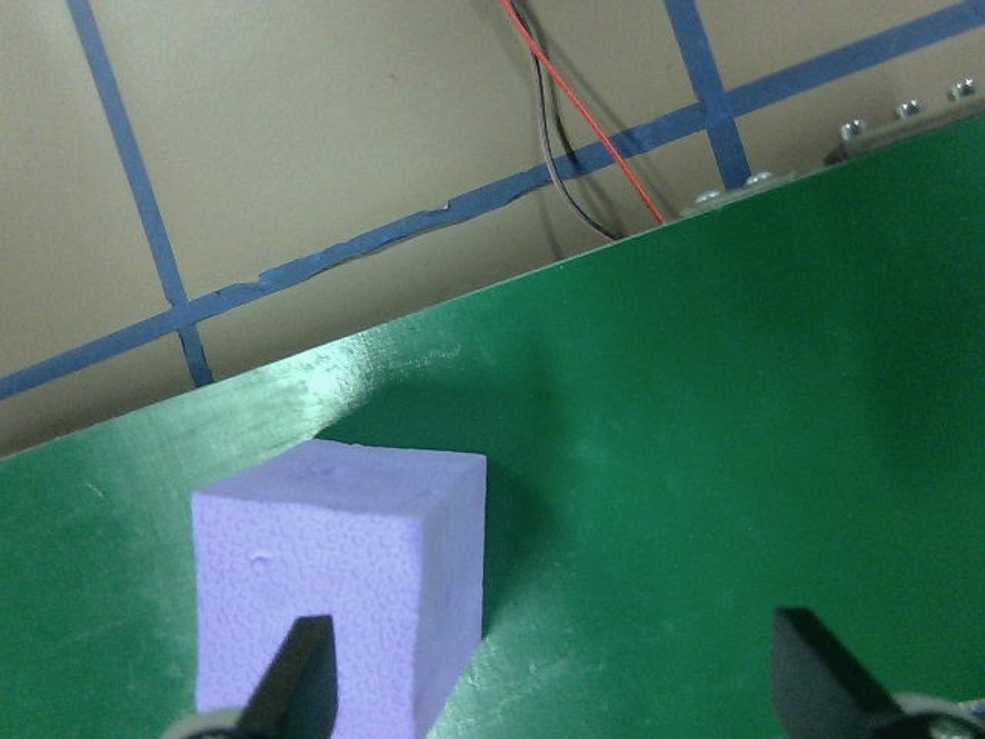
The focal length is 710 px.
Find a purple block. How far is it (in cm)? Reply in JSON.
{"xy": [363, 535], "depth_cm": 17.0}
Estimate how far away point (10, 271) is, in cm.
33.1
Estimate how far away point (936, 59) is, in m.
0.240
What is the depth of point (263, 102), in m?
0.296
